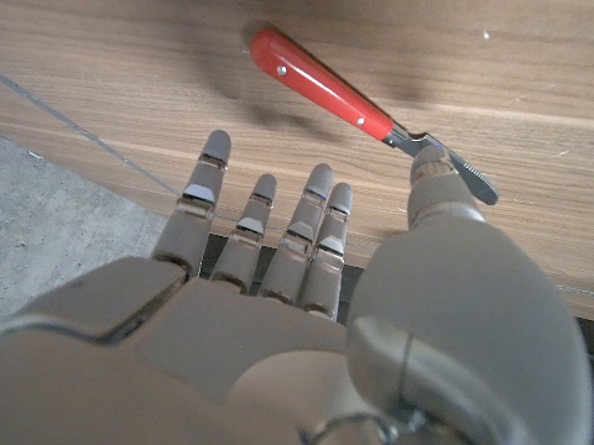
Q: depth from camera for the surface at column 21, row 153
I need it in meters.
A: 0.455 m
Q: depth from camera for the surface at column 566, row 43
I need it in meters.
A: 0.102 m
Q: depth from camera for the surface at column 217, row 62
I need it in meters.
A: 0.162 m
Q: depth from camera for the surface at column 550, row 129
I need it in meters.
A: 0.140 m
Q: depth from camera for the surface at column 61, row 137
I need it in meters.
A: 0.363 m
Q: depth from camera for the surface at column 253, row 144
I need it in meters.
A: 0.243 m
